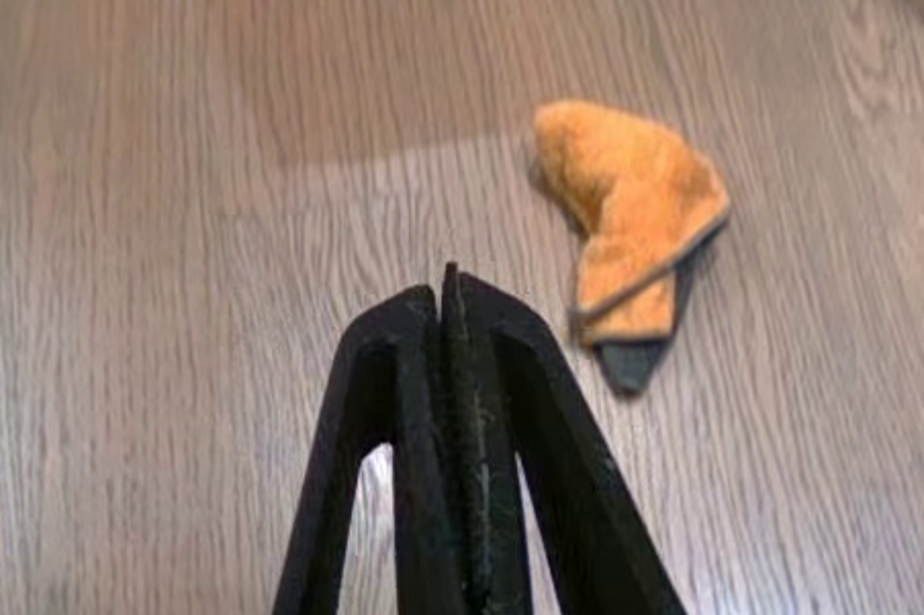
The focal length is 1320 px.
Operator: Measure the width of the cloth at [632, 215] from the image. Answer in a sentence.
Robot: The true width of the cloth at [632, 215] is 85 mm.
Operator: In the real world, how long is the cloth at [632, 215]? Answer in a sentence.
Robot: The span of the cloth at [632, 215] along its longest direction is 132 mm.
Operator: Report the depth value at the cloth at [632, 215]. Answer in a sentence.
Robot: The cloth at [632, 215] is at a depth of 700 mm.
